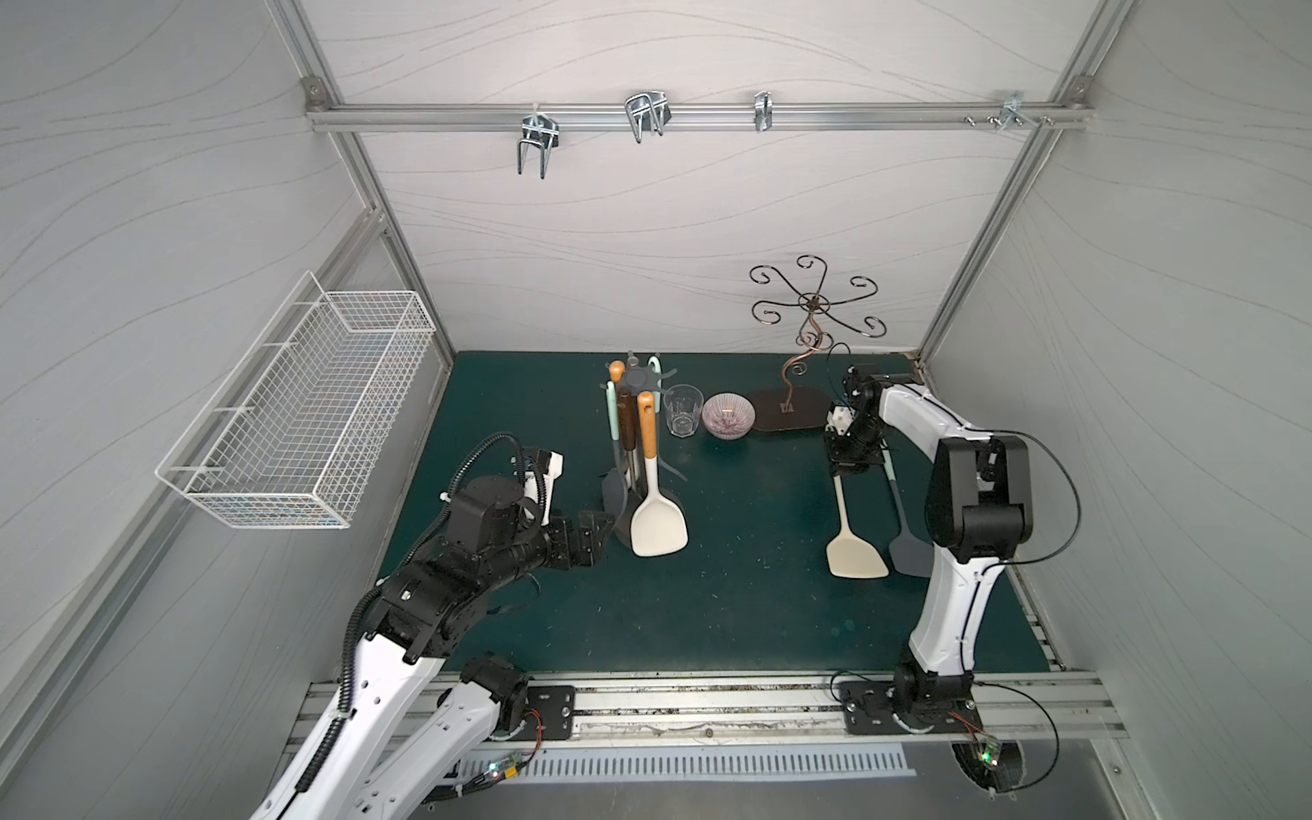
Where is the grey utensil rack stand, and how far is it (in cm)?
(639, 379), 64.8 cm
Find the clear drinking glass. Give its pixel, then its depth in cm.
(682, 402), 108.5 cm
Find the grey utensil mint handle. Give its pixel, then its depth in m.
(614, 480), 0.885 m
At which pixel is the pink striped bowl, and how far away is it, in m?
(728, 415), 1.101 m
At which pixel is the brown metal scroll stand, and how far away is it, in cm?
(787, 408), 111.1 cm
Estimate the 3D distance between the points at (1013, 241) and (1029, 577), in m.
0.640
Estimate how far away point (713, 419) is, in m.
1.087
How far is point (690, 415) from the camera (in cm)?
109.8
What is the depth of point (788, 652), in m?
0.812
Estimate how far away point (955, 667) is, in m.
0.642
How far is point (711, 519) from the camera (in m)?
0.962
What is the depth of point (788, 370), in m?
1.014
